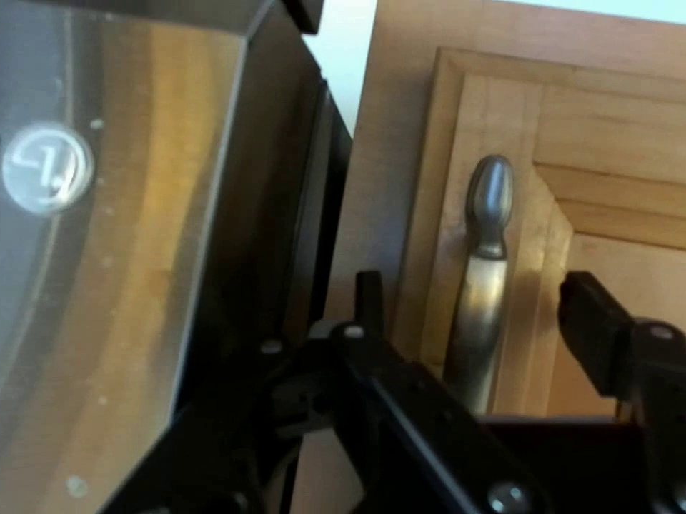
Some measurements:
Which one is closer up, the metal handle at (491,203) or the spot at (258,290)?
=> The spot at (258,290) is nearer.
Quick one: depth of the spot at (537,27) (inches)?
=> About 7.7 in from the camera.
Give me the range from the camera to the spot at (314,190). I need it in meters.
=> Approximately 0.162 m.
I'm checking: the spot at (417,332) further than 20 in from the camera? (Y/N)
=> N.
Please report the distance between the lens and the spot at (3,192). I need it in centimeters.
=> Maybe 10.8 cm.
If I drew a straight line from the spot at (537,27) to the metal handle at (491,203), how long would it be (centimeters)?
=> Close to 8.1 cm.
